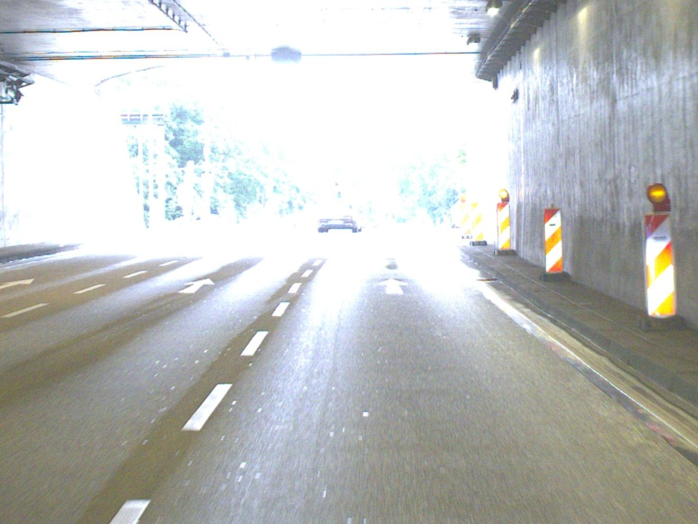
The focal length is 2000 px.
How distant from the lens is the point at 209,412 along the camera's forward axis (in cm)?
1362

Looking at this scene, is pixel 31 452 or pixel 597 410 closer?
pixel 31 452

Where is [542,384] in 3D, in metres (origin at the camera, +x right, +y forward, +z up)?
(1.47, 15.25, -0.92)

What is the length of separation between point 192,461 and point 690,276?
1004 centimetres

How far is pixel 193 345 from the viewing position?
19.3 metres

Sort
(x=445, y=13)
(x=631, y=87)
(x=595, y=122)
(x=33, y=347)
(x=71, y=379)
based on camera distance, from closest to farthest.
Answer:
(x=71, y=379) < (x=33, y=347) < (x=631, y=87) < (x=595, y=122) < (x=445, y=13)

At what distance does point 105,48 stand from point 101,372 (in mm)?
34384

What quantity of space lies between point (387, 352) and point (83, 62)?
38.3m

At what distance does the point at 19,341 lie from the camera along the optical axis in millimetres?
19830

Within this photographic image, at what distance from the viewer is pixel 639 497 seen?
32.1 ft

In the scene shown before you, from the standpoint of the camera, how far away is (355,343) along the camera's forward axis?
19.6m

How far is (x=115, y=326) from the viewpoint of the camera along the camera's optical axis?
21.7m

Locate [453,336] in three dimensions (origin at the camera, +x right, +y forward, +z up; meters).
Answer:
(1.04, 20.01, -0.74)

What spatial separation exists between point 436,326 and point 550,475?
426 inches

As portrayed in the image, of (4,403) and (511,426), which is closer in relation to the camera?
(511,426)

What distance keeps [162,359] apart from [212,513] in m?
8.47

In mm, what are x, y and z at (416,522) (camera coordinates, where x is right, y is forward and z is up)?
(304, 9073, -1168)

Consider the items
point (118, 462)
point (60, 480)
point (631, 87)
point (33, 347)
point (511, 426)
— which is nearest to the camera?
point (60, 480)

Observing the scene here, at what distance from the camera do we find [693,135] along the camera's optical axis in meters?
20.9

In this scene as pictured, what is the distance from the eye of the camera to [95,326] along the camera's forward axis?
71.9 ft

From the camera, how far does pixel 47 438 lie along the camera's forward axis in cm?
1229

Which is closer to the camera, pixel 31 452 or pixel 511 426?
pixel 31 452

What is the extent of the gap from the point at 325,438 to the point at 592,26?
1937cm
